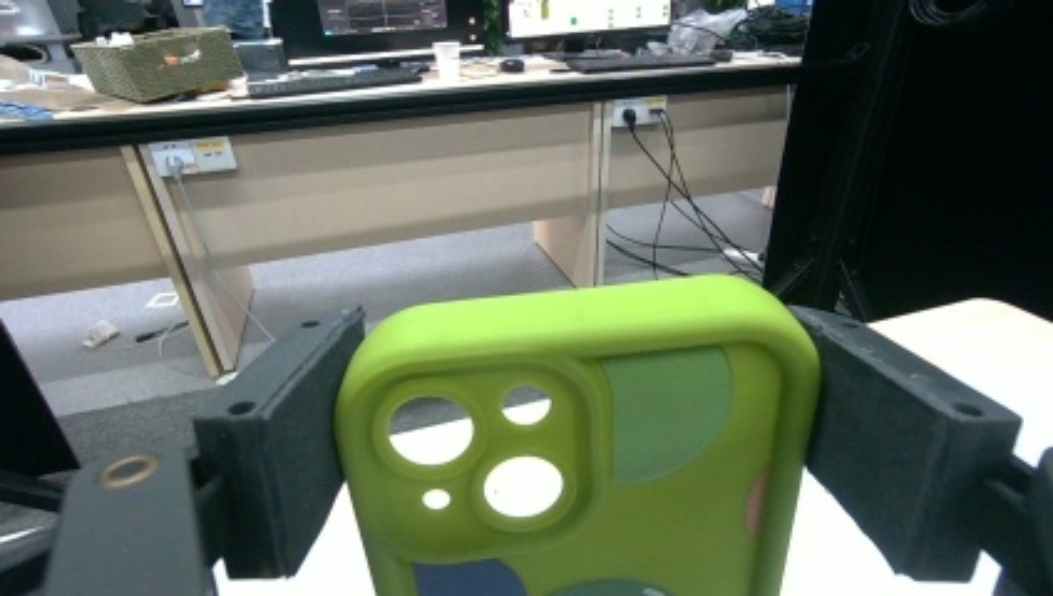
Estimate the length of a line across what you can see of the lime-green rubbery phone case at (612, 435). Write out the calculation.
Real size ≈ 7.5 cm
Edges: (338, 435), (808, 435)
Size in the image = 808 - 338 = 470 px
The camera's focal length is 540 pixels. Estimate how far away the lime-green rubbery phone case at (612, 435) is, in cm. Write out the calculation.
Distance from the camera = focal length * real size / size in the image = 540 * 7.5 / 470 = 8.6 cm
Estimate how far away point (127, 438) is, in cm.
140.6
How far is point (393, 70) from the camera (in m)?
1.599
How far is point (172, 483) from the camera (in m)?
0.059
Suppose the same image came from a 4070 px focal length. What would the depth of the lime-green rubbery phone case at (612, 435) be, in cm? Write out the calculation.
Distance from the camera = focal length * real size / size in the image = 4070 * 7.5 / 470 = 64.9 cm
